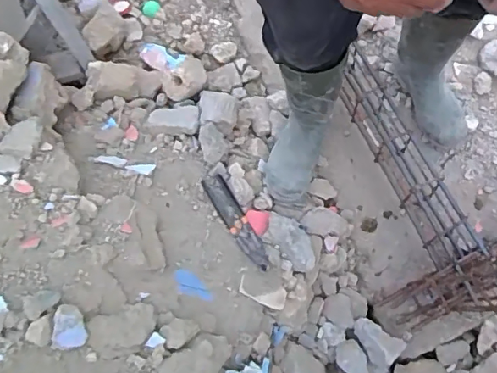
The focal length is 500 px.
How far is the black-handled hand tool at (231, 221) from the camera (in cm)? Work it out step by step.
Edge pixels: (208, 175), (266, 270)
Actual size parallel to the image plane ≈ 23.2 cm
Size in the image = √((266 - 208)² + (270 - 175)²) = 111 px
Distance from the camera = focal length · actual size / size in the image = 500 · 23.2 / 111 = 104.5 cm
